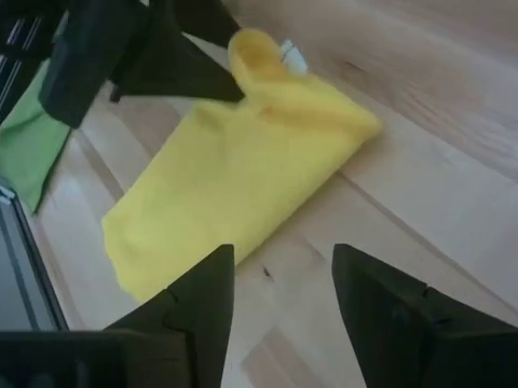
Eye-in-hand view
the yellow towel @ (250, 154) lateral offset from jaws = Left by 1 cm.
sideways offset of the green towel @ (31, 135) from fingertips = Left by 29 cm.
fingertip advance needed to reach the yellow towel @ (250, 154) = 13 cm.
